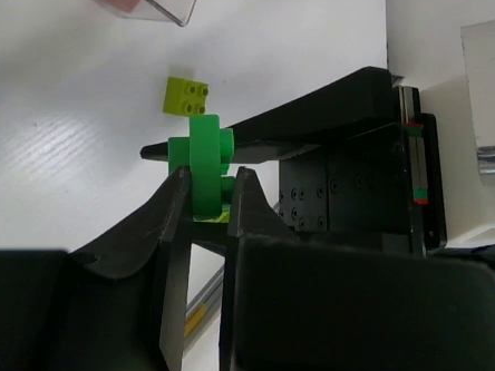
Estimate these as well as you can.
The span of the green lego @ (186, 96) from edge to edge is 3.6 cm.
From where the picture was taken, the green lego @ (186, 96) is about 37.0 cm away.
